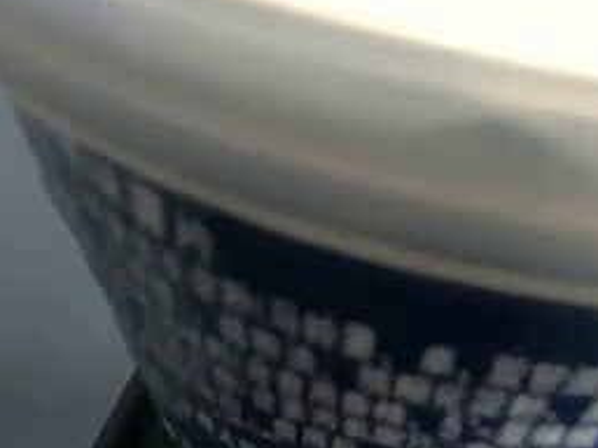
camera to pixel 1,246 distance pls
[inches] It's about 9.6 inches away.
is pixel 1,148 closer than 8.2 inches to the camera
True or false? false
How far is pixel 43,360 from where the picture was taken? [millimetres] 224 millimetres.
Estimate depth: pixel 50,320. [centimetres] The camera is 23.1 centimetres from pixel 50,320.
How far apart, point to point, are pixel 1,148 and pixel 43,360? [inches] About 3.3 inches apart.
